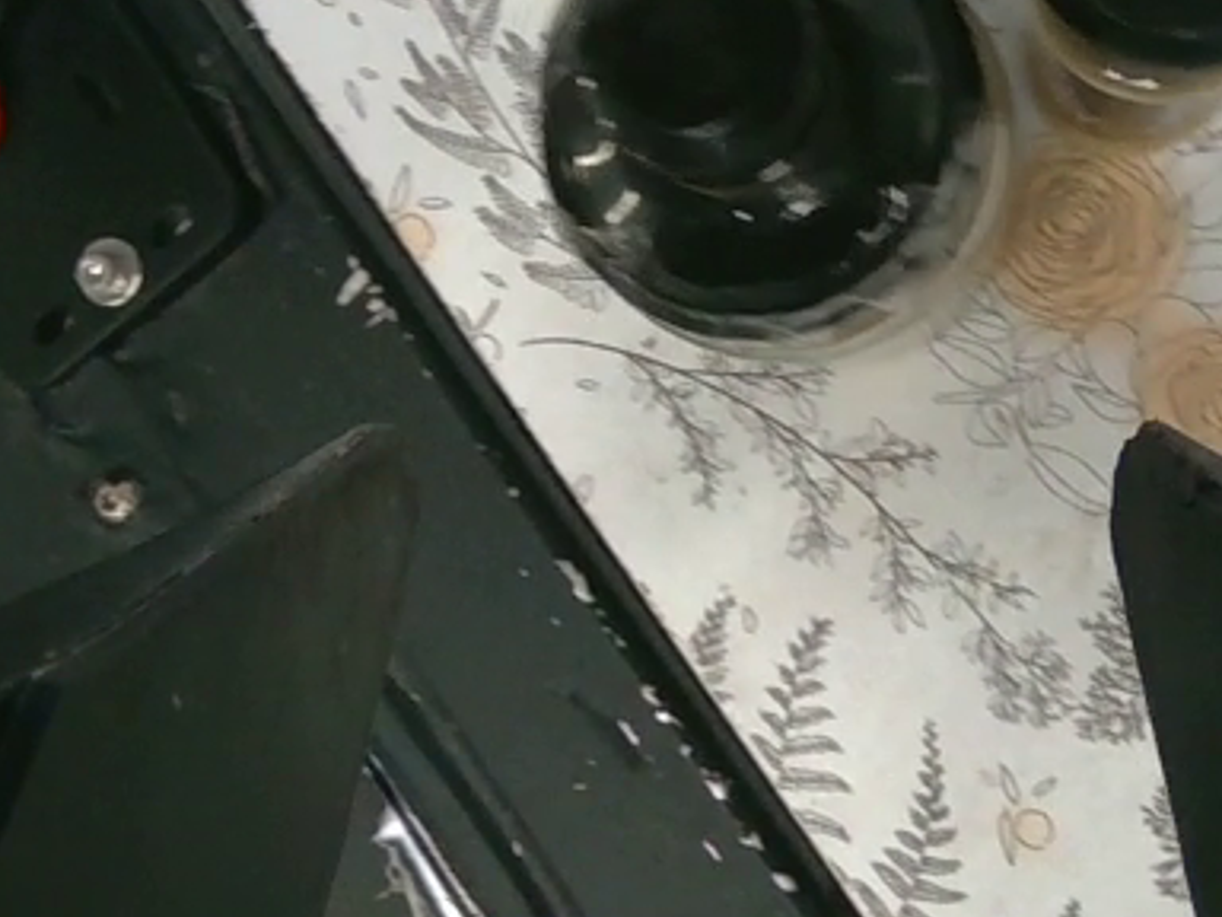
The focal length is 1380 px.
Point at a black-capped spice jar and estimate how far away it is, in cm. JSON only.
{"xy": [774, 93], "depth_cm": 13.7}
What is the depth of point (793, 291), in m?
0.169
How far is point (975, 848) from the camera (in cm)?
26.7
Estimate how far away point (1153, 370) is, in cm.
26.5
